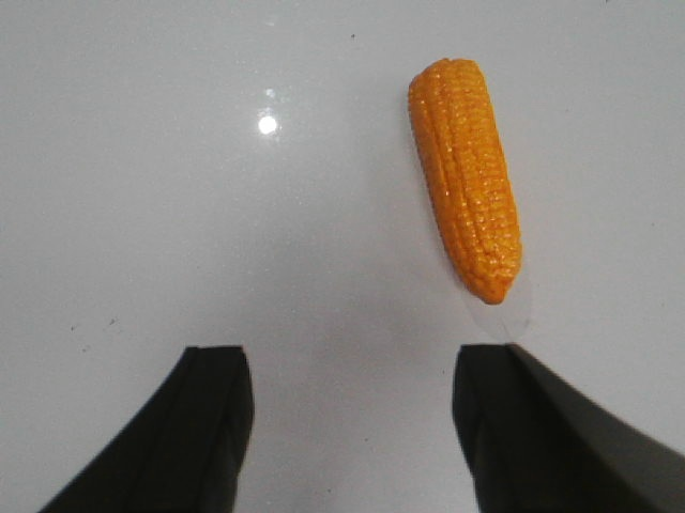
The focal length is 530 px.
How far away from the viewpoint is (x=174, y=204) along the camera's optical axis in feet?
1.059

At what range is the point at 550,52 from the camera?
0.334m

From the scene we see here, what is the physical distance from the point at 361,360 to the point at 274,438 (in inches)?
2.39

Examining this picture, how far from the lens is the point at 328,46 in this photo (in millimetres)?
349

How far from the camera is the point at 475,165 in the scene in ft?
0.885

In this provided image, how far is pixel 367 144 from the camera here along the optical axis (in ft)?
1.067

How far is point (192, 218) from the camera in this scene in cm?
31.9

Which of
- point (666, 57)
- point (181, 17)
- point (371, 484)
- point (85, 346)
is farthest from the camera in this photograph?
point (181, 17)

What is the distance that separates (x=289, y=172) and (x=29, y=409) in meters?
0.197

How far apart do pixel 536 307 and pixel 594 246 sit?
4.9cm

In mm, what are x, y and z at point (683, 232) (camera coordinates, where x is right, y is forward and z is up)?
(190, 293, 6)

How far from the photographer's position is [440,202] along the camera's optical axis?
0.915ft

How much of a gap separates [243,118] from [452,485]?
244mm

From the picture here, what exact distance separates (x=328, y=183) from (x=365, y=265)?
0.057 m

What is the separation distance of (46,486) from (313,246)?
189 mm

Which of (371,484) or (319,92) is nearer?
(371,484)

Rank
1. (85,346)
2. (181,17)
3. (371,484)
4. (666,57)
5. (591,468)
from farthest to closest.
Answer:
(181,17)
(666,57)
(85,346)
(371,484)
(591,468)

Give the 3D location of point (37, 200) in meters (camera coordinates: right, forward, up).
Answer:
(-0.186, 0.329, 0.027)

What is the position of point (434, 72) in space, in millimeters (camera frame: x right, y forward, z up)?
(52, 290, 94)

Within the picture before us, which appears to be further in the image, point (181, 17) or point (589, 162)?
point (181, 17)

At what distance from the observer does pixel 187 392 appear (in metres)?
0.093

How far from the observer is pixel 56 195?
33.0cm
